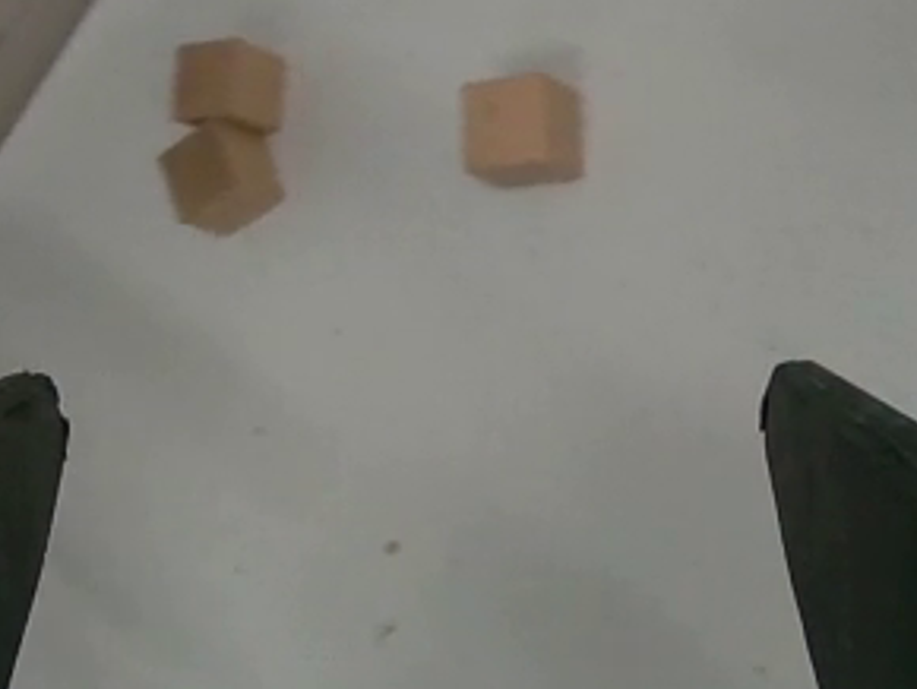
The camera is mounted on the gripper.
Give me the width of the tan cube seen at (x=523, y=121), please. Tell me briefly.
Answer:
Looks like 40 millimetres.
